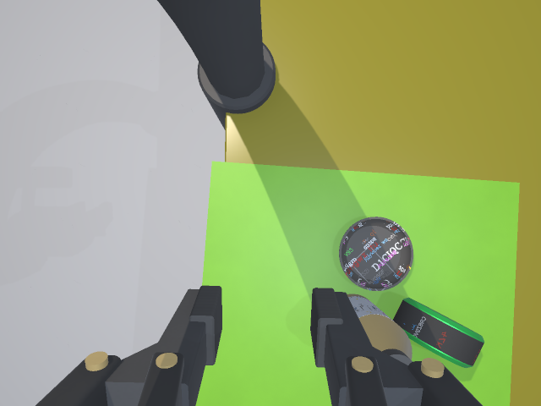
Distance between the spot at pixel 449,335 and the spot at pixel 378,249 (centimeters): 12.0 centimeters
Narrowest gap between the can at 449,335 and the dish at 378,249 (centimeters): 1.6 centimeters
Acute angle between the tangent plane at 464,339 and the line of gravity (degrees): 80°
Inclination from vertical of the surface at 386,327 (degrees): 24°
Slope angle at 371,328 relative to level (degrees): 66°
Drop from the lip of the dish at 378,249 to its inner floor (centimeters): 1.4 centimeters
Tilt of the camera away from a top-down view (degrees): 3°
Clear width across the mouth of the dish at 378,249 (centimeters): 7.8 centimeters
